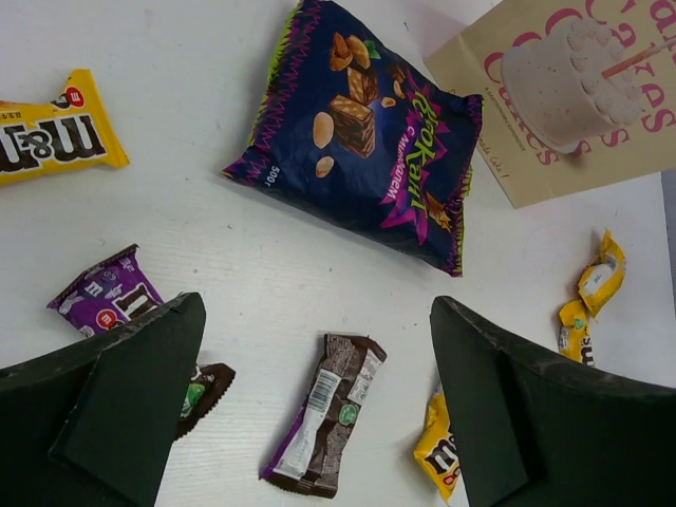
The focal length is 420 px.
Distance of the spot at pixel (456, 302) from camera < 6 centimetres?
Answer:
no
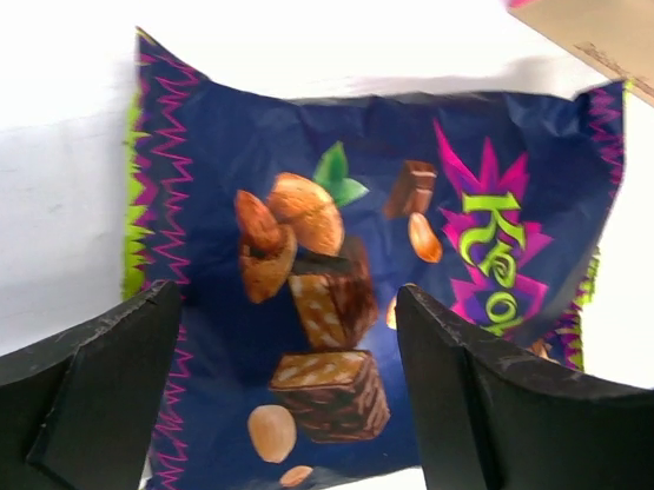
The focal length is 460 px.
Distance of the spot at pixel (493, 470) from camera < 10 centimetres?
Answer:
yes
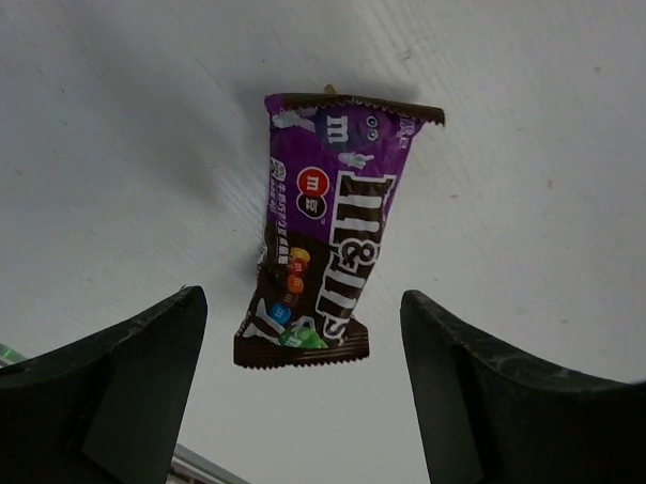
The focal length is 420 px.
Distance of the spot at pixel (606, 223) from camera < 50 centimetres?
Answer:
yes
